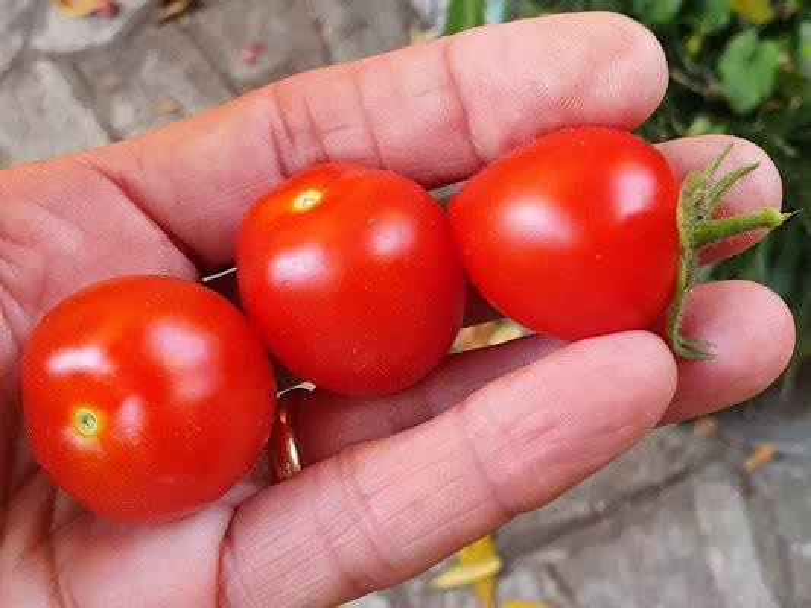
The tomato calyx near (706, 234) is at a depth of 17.6 centimetres.
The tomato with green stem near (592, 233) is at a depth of 17.7 centimetres.
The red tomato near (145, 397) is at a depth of 17.9 centimetres.
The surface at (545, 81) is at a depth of 20.4 centimetres.
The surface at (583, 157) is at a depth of 18.2 centimetres.
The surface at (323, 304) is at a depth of 18.6 centimetres.
